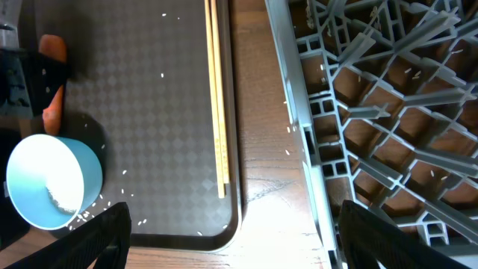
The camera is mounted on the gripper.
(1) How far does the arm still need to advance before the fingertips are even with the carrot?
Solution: Around 25.6 centimetres.
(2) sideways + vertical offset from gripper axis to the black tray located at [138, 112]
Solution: Left 12.9 centimetres, down 3.5 centimetres.
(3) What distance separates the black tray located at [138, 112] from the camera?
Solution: Around 31.4 centimetres.
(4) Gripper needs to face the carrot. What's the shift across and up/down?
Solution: Left 24.2 centimetres, up 4.1 centimetres.
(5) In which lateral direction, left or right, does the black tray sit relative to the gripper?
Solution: Left.
